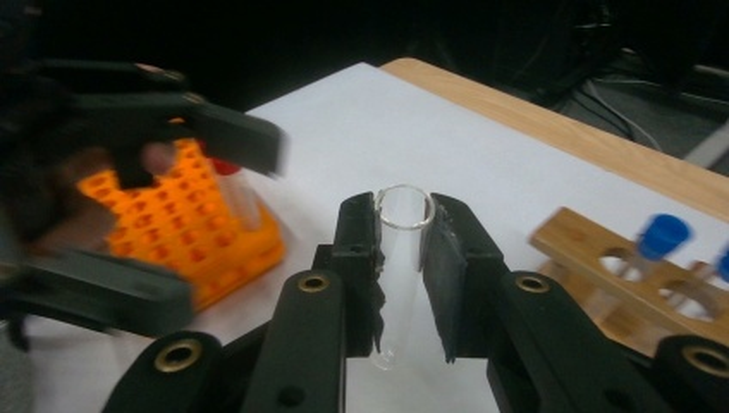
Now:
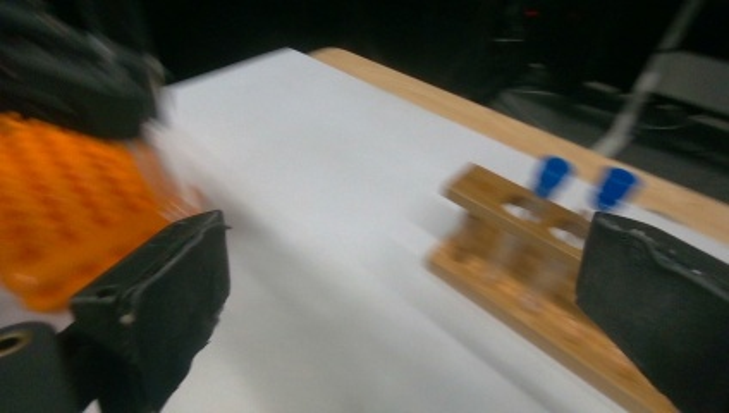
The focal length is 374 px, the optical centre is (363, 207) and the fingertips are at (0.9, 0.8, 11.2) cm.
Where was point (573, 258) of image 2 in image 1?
[681, 327]
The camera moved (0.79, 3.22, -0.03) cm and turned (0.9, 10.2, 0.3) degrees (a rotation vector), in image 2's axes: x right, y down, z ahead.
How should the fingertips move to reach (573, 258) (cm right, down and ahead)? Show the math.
Same point in image 1: (681, 327)
Lens distortion: small
Without the rotation = (681, 327) rotated by (-0.9, -10.2, -0.3) degrees = (582, 317)
Shift in y = 317 - 258 = 59 px
Pixels from centre = 317 - 207 = 110 px
Depth = (focal length * move down - pixels from centre * move ahead) / shift = (374 * 3.22 - 110 * (-0.03)) / 59 = (1204.28 - (-3.3)) / 59 = 1207.58 / 59 = 20.5 cm
Right of the camera = (x - centre x) * depth / focal length = (573 - 363) * 20.5 / 374 = 11.5 cm
Down from the camera = (y - centre y) * depth / focal length = (258 - 207) * 20.5 / 374 = 2.8 cm
Offset = (right, down, depth) - fingertips = (11.5, 2.8, 20.5) - (0.9, 0.8, 11.2) = (10.6, 2.0, 9.3) cm
Between the fingers? no
